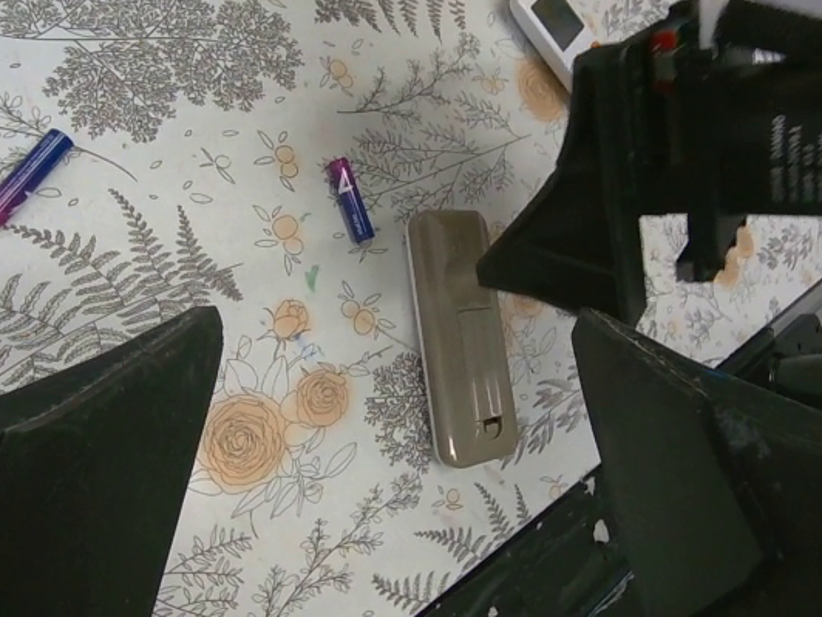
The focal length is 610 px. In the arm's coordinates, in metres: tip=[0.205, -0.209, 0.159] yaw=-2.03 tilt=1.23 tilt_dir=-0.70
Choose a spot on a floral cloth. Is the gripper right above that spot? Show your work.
Floral cloth: at (224, 33)
Spot straight below the gripper: (220, 366)
Offset right in the picture: about -0.014 m
Offset up in the picture: about 0.157 m
Picture right, in the arm's axes = (cos(yaw), sin(yaw)) = (cos(-2.03), sin(-2.03)) = (-0.443, -0.896)
Picture up, in the arm's axes = (-sin(yaw), cos(yaw)) = (0.896, -0.443)
Move = offset right * picture right + offset up * picture up = -0.014 * (-0.443, -0.896) + 0.157 * (0.896, -0.443) = (0.147, -0.057) m
New position = tip + move = (0.205, -0.209) + (0.147, -0.057) = (0.352, -0.266) m
Distance to move = sqrt(0.147^2 + (-0.057)^2) = 0.158 m
Lined up (within 0.02 m)? 0.158 >= 0.02, so no
